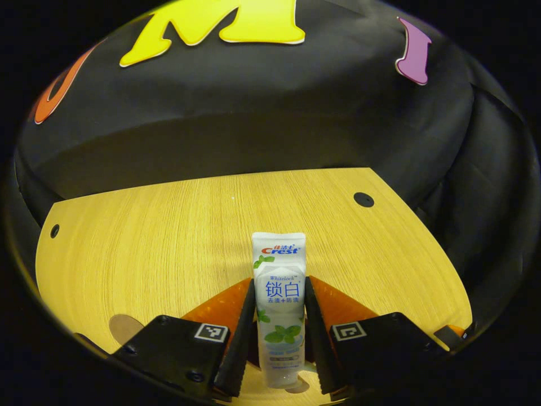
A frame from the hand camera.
For this image, determine the depth of the toothpaste tube at pixel (x=280, y=299).
[1] 0.114m
[2] 0.069m
[1]
how much further back is the spot at (x=345, y=96) compared to the spot at (x=191, y=275)
[1] 0.068m
[2] 0.031m
[1]
What's the depth of the spot at (x=210, y=152) in this frame?
[1] 0.339m
[2] 0.562m
[3] 0.205m
[4] 0.932m
[1]
Looking at this photo, what's the depth of the spot at (x=298, y=203)?
[1] 0.545m
[2] 0.353m
[2]
So which is further, the spot at (x=367, y=180) or the spot at (x=228, y=85)?
[1] the spot at (x=228, y=85)
[2] the spot at (x=367, y=180)
[2]
From where this photo was taken, how far away is the spot at (x=348, y=303)?
[1] 0.091m
[2] 0.055m
[3] 0.247m
[4] 0.150m
[1]
